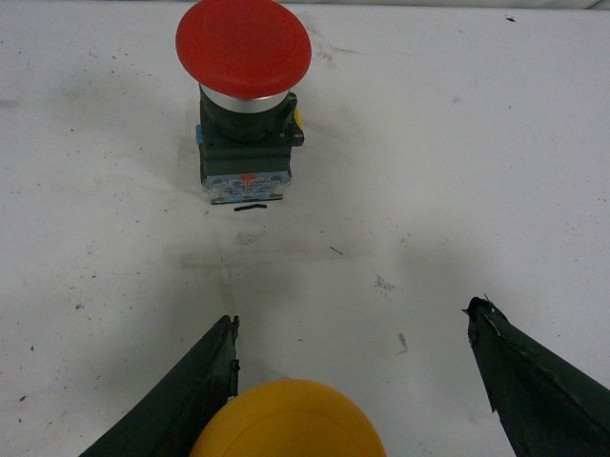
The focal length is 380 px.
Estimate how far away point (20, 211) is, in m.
0.153
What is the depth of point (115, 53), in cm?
19.1
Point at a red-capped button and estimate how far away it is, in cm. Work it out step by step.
Location: (244, 48)
Endpoints: (176, 49), (311, 49)
Apparent size = 311 − 176 = 135 px
Actual size ≈ 3.7 cm
Depth = focal length × actual size ÷ apparent size = 380 × 3.7 ÷ 135 = 10.4 cm
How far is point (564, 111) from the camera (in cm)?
22.7
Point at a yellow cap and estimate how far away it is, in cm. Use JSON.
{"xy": [295, 418], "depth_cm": 6.7}
